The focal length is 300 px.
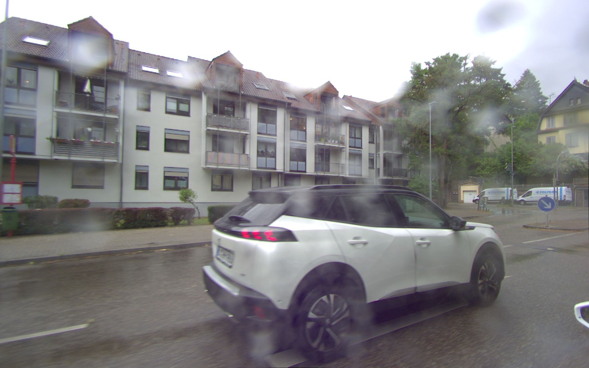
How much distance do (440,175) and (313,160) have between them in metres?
12.2

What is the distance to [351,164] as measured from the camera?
100 ft

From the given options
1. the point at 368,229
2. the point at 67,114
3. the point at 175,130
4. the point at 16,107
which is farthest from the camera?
the point at 175,130

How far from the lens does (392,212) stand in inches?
130

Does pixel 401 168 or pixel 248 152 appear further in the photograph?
pixel 401 168

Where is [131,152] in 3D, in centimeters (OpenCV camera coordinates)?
(-1146, -227, 2088)

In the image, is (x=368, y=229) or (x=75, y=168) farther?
(x=75, y=168)

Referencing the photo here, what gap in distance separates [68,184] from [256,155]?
1261 cm

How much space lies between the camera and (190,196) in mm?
22753

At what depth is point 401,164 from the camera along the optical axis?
112 feet

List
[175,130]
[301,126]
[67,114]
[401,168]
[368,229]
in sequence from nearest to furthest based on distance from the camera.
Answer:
[368,229], [67,114], [175,130], [301,126], [401,168]

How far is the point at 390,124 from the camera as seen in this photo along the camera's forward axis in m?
32.4

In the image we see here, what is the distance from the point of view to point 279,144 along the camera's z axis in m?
25.4

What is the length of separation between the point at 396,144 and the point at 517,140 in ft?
96.6

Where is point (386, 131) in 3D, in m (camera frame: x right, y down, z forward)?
(10.11, -6.02, 34.23)

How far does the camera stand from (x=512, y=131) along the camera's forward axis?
52.1 metres

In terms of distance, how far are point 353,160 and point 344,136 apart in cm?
256

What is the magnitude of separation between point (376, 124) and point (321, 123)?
6.21m

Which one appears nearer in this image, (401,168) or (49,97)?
(49,97)

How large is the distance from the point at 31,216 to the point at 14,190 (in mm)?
1061

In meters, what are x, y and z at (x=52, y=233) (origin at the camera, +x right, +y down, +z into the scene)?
(-8.58, 1.60, 10.60)

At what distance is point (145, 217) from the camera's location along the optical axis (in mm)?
13067

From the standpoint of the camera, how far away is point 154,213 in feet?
43.5
